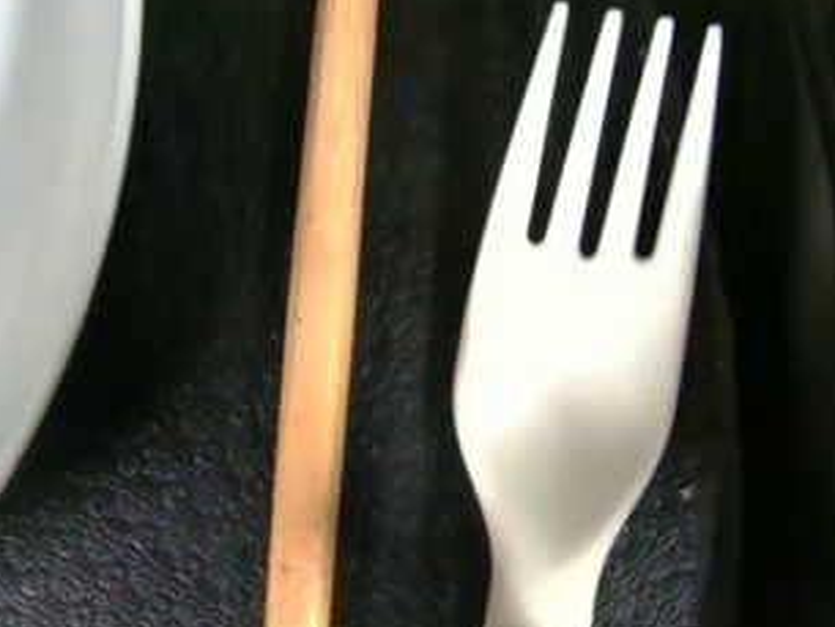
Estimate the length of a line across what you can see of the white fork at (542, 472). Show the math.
Actual size ≈ 2.1 cm
Edges: (465, 460), (643, 490)
Apparent size = sqrt((643 - 465)^2 + (490 - 460)^2) = 181 px
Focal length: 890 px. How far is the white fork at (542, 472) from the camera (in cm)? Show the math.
Distance = focal length * actual size / apparent size = 890 * 2.1 / 181 = 10.3 cm
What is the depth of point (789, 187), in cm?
9.7
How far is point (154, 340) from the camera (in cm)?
10.5
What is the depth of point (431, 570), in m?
0.11
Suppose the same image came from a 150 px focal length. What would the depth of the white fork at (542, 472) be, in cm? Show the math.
Distance = focal length * actual size / apparent size = 150 * 2.1 / 181 = 1.7 cm
